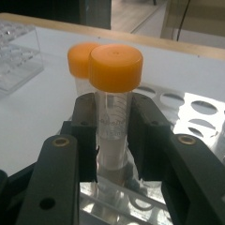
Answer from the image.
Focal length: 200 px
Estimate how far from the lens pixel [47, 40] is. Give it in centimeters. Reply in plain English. Measured from the camera, pixel [47, 40] is 42 centimeters away.
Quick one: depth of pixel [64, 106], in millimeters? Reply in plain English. The camera sees pixel [64, 106] at a depth of 267 millimeters.
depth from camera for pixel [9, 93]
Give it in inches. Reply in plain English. Measured from the camera, pixel [9, 93] is 11 inches away.
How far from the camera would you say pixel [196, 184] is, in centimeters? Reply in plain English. Looking through the camera, pixel [196, 184] is about 6 centimeters away.
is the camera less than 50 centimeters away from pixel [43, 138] yep
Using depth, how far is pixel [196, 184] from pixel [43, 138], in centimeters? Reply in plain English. The direct distance between pixel [196, 184] and pixel [43, 138] works out to 20 centimeters.
